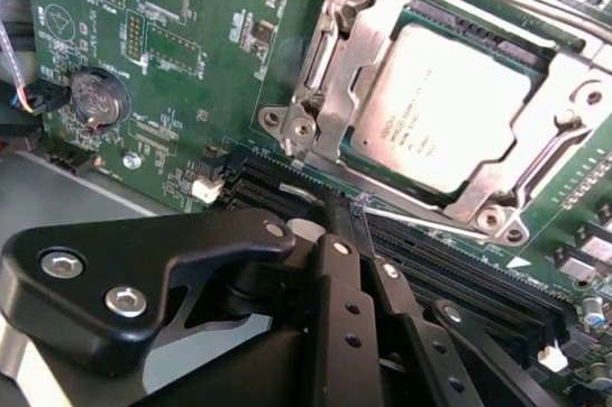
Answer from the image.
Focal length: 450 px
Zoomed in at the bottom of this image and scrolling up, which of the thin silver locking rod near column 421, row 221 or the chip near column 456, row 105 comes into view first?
The thin silver locking rod
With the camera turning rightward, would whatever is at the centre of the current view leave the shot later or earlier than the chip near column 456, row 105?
Earlier
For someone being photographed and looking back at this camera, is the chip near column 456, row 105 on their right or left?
Left
